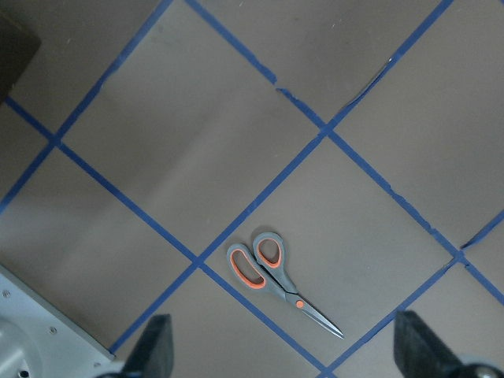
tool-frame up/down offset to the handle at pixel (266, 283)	Down 10 cm.
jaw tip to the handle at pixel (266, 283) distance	32 cm.
